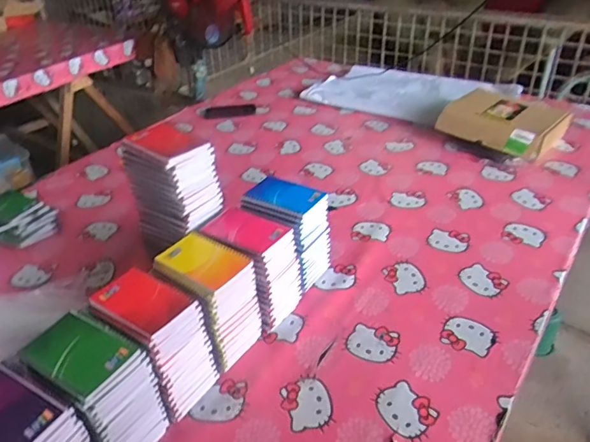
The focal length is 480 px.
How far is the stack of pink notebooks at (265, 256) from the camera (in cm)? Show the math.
Endpoints: (225, 210), (292, 311)
True size ≈ 20.9 cm
Size in the image = √((292 − 225)² + (311 − 210)²) = 121 px
Depth = focal length × true size ÷ size in the image = 480 × 20.9 ÷ 121 = 82.9 cm
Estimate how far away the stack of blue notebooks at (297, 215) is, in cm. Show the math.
Endpoints: (262, 179), (327, 269)
True size ≈ 20.6 cm
Size in the image = √((327 − 262)² + (269 − 179)²) = 111 px
Depth = focal length × true size ÷ size in the image = 480 × 20.6 ÷ 111 = 89.1 cm
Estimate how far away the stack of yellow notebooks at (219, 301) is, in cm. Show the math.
Endpoints: (183, 237), (253, 345)
True size ≈ 20.2 cm
Size in the image = √((253 − 183)² + (345 − 237)²) = 129 px
Depth = focal length × true size ÷ size in the image = 480 × 20.2 ÷ 129 = 75.2 cm
